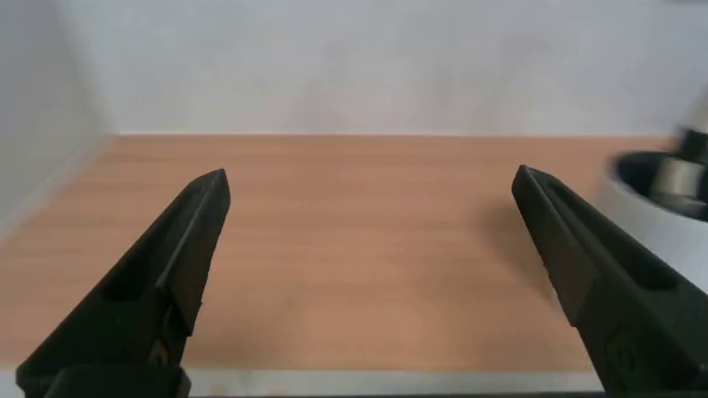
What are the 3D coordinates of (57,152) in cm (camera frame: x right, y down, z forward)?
(-59.7, -9.3, 74.8)

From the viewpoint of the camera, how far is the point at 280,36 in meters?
0.77

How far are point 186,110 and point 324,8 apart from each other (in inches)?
15.42

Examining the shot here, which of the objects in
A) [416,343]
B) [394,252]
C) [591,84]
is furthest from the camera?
[591,84]

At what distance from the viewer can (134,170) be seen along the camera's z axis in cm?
77.9

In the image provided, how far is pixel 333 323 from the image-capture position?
0.49 meters

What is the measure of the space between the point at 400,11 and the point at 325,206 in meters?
0.41

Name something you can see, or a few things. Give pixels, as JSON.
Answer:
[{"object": "holder", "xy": [644, 241]}]

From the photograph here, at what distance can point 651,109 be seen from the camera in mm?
897

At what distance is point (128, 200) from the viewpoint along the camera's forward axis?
2.293ft

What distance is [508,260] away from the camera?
58.5 cm

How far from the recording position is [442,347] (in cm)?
46.8

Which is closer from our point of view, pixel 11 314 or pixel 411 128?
pixel 11 314

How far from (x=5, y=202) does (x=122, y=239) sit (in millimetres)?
233

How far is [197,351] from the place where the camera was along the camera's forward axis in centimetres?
45.9

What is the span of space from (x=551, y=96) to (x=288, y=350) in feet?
2.57

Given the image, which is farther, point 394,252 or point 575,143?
point 575,143

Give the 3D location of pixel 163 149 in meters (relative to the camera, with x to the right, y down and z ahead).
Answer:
(-0.426, -0.112, 0.844)
